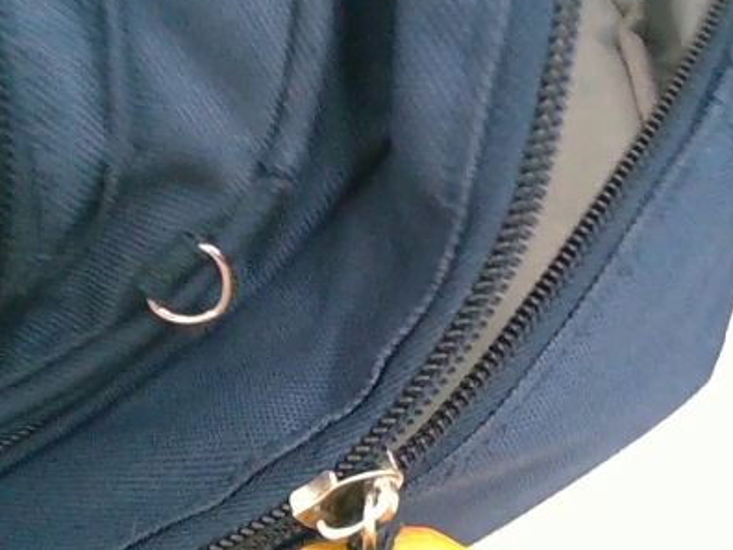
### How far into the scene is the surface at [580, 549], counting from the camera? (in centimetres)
17.2

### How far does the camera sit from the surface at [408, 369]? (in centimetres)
9.7

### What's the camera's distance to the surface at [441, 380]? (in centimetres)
9.8

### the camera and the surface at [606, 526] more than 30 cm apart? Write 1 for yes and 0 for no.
0

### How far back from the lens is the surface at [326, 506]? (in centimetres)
9.0

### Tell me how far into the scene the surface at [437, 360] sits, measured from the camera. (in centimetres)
9.7

